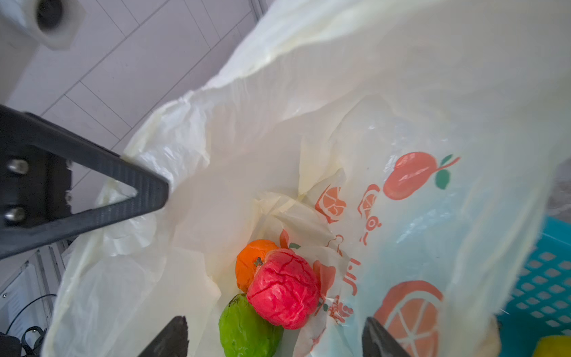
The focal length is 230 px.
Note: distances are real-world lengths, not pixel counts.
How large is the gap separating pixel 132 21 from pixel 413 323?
2.186 ft

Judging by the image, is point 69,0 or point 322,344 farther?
point 322,344

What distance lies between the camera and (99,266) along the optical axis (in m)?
0.129

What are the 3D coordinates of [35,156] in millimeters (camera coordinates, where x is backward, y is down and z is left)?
(-116, -11, 131)

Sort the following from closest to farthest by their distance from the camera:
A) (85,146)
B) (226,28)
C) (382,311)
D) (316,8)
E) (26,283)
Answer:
(316,8)
(85,146)
(382,311)
(26,283)
(226,28)

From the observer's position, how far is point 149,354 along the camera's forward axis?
67 mm

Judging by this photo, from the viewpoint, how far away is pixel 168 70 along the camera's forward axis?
58.0 cm

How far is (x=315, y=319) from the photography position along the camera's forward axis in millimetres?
215

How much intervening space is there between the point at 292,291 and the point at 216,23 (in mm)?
648

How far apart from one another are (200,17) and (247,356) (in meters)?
0.671

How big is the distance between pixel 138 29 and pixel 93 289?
1.862ft

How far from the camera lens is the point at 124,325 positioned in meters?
0.143

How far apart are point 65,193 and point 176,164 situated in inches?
2.97

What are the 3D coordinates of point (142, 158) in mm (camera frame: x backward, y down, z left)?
(-124, -10, 79)

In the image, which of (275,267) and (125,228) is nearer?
(125,228)

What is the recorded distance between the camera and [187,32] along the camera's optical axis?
1.897ft

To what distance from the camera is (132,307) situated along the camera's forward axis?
0.495 feet

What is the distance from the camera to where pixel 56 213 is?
12.6cm

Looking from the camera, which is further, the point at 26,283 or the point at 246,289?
the point at 26,283

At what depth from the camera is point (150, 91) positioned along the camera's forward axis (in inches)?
22.39

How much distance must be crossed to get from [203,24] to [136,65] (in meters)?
0.189

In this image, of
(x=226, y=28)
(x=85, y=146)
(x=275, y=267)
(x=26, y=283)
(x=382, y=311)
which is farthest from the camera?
(x=226, y=28)

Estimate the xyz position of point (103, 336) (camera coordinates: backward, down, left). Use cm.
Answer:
(-12.7, 8.9, 11.0)
